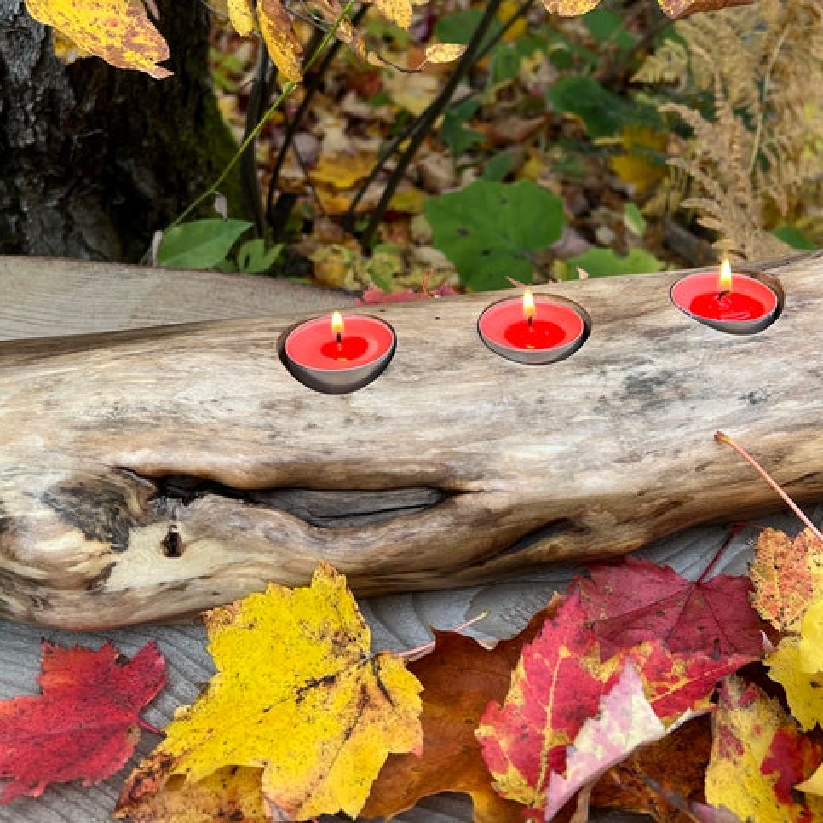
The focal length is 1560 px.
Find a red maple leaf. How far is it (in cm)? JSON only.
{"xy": [544, 707], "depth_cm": 44.1}
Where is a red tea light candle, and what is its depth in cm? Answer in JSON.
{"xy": [338, 351], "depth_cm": 52.0}
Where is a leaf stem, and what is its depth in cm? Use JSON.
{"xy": [793, 506], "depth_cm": 47.1}
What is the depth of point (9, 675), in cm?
49.2
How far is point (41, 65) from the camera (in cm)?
65.4
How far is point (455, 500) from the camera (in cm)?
49.8
